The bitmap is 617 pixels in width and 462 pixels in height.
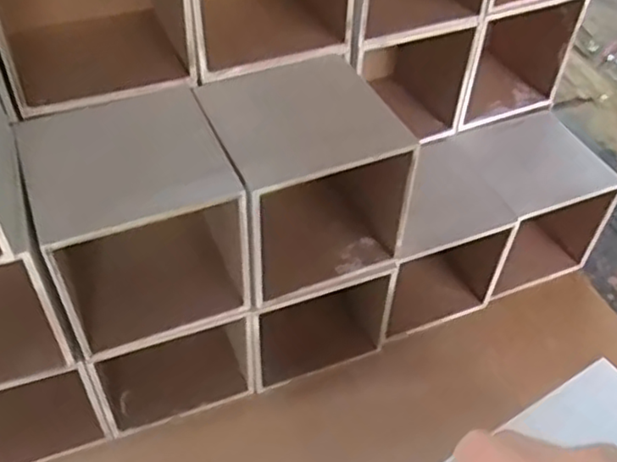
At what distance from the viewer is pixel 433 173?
562 millimetres

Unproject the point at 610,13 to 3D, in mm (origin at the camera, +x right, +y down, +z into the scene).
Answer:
(453, -326, 983)

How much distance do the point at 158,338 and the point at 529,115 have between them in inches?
15.34

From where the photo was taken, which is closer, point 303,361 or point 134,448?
point 134,448

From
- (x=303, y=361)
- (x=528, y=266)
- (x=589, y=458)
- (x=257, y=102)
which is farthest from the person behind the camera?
(x=528, y=266)

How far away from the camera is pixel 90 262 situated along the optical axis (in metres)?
0.427

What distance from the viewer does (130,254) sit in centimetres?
43.5

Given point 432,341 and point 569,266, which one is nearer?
point 432,341

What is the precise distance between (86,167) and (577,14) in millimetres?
427

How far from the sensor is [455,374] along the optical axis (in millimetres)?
542

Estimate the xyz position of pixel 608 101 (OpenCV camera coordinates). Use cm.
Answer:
(38.2, -16.5, 83.6)

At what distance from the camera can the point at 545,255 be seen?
66.2 centimetres

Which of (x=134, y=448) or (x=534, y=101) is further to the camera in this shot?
(x=534, y=101)

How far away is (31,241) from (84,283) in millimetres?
94

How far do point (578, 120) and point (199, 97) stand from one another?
56.1 centimetres

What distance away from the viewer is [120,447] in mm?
491

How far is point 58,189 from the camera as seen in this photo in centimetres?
40.3

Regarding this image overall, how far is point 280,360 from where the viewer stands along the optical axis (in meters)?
0.600

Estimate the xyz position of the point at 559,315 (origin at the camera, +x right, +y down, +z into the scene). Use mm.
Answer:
(223, 75, 581)

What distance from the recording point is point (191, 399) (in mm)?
520

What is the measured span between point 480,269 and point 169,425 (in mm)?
318

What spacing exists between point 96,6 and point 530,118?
38.0cm

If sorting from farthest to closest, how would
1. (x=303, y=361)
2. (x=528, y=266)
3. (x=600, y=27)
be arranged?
(x=600, y=27) → (x=528, y=266) → (x=303, y=361)
